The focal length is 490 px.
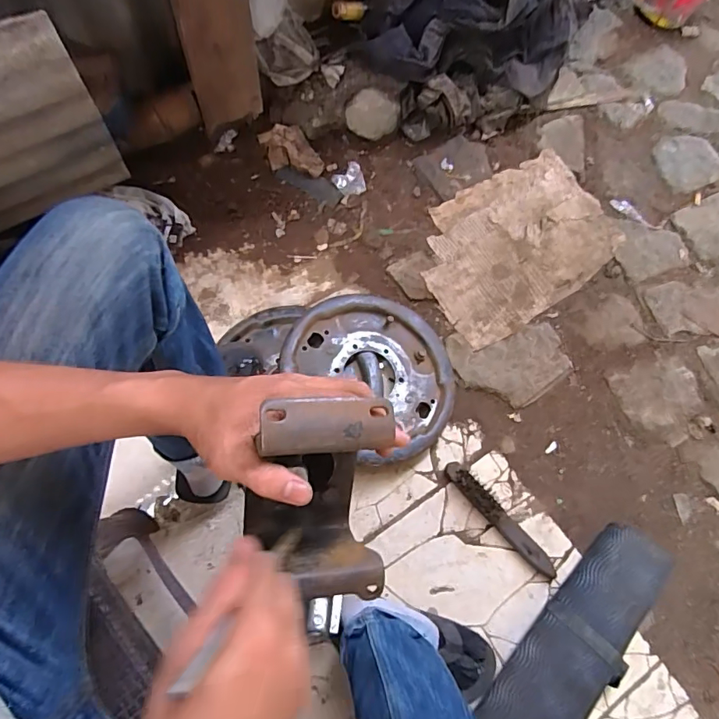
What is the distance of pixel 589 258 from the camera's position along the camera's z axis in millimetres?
977

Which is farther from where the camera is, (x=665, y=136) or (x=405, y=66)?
(x=665, y=136)

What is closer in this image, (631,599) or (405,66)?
(631,599)

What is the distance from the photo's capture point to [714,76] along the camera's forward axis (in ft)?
3.793

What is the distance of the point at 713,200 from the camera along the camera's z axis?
3.407 feet

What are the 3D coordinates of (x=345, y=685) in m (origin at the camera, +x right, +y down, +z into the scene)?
(-0.021, 0.479, 0.714)

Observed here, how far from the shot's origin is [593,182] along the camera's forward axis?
103.5 centimetres

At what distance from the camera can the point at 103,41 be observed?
0.789 m

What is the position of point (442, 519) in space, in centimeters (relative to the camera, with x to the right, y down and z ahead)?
(13.8, 26.6, 80.8)

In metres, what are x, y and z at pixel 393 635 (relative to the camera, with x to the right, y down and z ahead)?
(0.041, 0.332, 0.586)

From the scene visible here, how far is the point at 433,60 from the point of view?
36.59 inches

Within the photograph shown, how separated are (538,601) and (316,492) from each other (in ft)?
1.939

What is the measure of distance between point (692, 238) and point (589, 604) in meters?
0.765

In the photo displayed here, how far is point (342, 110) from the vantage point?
964 millimetres

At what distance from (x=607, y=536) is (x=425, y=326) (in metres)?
0.453

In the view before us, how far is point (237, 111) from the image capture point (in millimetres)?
926

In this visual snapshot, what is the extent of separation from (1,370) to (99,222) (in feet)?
0.429

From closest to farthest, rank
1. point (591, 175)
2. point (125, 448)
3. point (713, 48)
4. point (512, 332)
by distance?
1. point (125, 448)
2. point (512, 332)
3. point (591, 175)
4. point (713, 48)

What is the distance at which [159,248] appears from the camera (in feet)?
1.405

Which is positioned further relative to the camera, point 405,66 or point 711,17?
point 711,17

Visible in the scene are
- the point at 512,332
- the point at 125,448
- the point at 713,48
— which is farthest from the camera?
the point at 713,48

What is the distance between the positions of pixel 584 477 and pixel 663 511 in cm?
13.8

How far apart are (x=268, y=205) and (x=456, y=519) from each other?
68.7 centimetres
